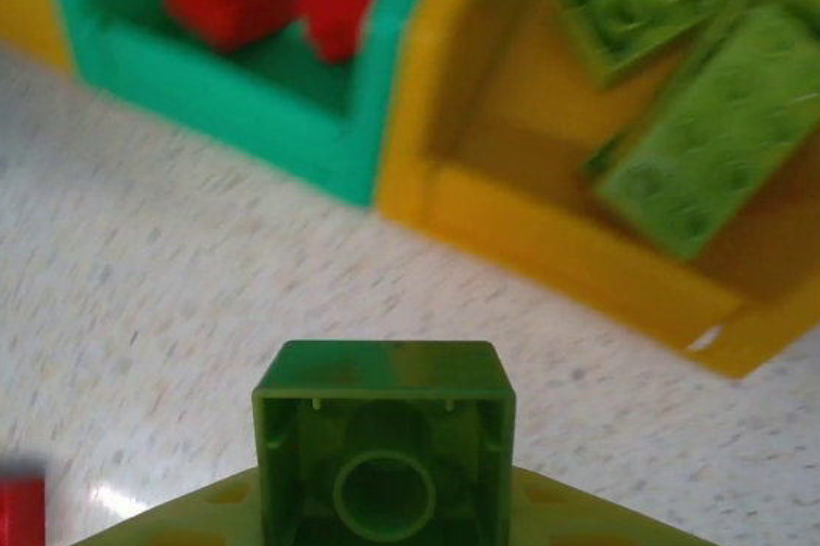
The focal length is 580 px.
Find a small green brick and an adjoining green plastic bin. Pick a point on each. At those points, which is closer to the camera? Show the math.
Small green brick: at (773, 84), depth ≈ 14.9 cm
Adjoining green plastic bin: at (310, 115), depth ≈ 17.6 cm
Depths: 14.9 < 17.6
Answer: small green brick
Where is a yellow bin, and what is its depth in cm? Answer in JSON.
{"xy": [499, 121], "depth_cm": 20.8}
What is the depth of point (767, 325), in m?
0.149
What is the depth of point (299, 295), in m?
0.223
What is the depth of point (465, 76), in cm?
17.2
